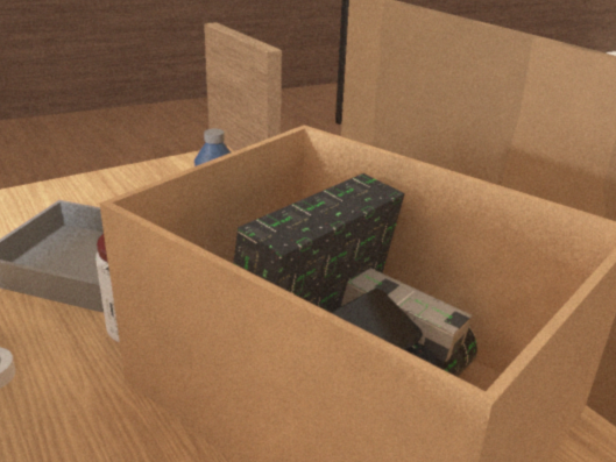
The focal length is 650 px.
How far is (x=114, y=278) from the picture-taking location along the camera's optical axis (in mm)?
647

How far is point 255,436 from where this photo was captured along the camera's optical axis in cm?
58.1

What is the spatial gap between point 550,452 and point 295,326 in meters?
0.311

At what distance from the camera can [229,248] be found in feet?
2.532

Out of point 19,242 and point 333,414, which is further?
point 19,242

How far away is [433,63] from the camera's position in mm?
1211

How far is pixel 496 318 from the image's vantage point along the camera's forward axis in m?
0.724

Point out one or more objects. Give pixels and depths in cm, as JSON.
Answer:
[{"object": "tray", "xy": [50, 249], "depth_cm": 95.4}]

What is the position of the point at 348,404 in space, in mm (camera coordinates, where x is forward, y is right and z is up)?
(479, 30, -128)

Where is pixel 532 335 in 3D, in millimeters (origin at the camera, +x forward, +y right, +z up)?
(702, 240, -112)

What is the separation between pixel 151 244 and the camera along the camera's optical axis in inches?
22.77

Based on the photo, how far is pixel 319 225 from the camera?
0.626 m

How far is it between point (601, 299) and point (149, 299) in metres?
0.402

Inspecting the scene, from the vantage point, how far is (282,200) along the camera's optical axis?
82.1cm

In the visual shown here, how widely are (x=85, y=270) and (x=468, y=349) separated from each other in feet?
1.743

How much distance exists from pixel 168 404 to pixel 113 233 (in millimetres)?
190
